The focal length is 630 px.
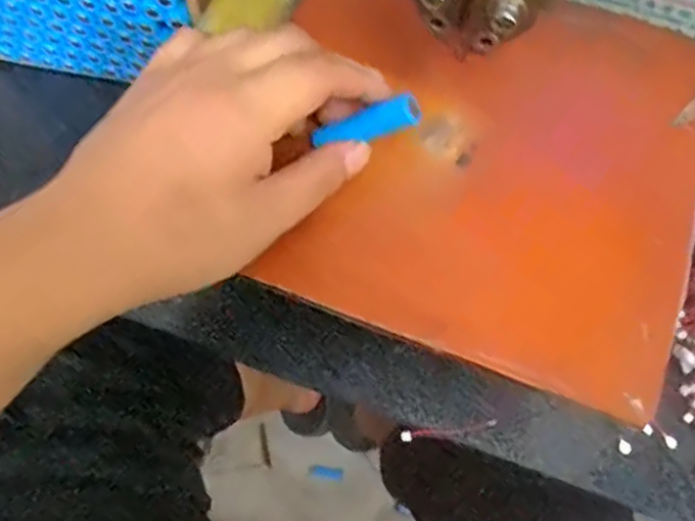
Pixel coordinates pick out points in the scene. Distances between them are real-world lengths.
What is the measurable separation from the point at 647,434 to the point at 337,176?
241mm

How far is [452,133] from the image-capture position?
29.8 cm

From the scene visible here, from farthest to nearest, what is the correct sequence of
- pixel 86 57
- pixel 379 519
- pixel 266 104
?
pixel 379 519 → pixel 86 57 → pixel 266 104

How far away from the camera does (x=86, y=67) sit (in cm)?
43.0

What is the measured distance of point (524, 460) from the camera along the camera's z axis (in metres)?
0.360

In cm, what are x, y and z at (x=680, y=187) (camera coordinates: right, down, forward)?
(15.7, -3.5, 29.2)

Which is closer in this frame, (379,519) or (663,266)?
(663,266)

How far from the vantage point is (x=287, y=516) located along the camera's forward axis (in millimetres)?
1032

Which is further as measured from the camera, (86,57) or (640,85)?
(86,57)

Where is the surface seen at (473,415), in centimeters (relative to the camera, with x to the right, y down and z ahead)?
(7.4, 9.0, 36.6)

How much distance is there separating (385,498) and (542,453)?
0.694 meters

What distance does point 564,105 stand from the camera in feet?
1.003

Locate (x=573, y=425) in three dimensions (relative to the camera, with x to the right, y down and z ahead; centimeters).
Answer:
(13.2, 9.6, 36.3)

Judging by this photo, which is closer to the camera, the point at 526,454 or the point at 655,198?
the point at 655,198

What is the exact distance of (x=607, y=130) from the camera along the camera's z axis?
303mm

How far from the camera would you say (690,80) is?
1.009 feet

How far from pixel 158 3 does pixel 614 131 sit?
255 millimetres

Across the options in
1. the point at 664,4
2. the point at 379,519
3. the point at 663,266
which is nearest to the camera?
the point at 663,266

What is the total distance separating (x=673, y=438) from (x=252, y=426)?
0.754 meters

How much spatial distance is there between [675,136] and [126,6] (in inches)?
12.05

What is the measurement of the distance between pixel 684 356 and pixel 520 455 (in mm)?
112

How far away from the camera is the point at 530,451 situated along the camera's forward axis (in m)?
0.361

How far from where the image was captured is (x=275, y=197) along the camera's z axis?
0.817 feet
